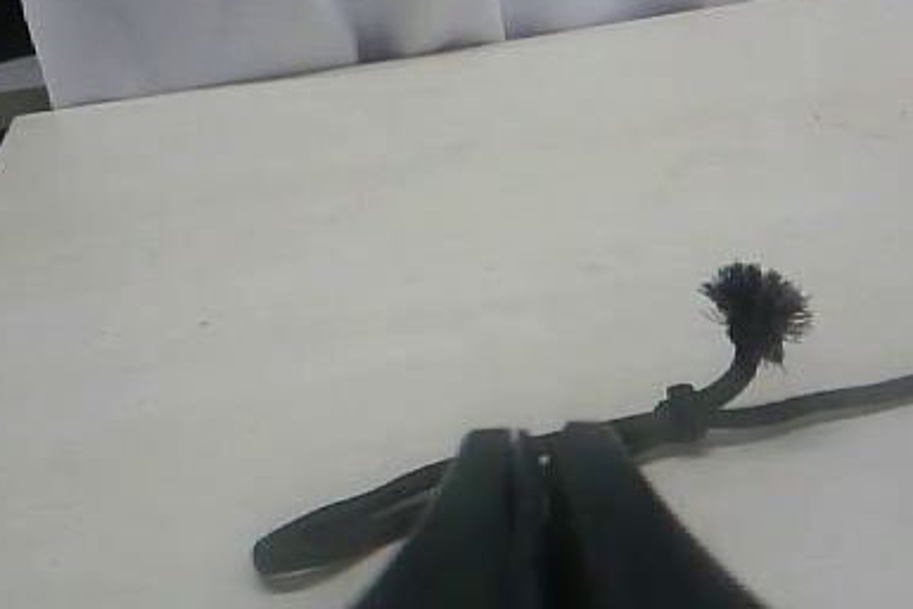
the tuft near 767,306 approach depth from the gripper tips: 293 millimeters
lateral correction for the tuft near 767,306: Right
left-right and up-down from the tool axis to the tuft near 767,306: Right: 84 millimeters, then down: 97 millimeters
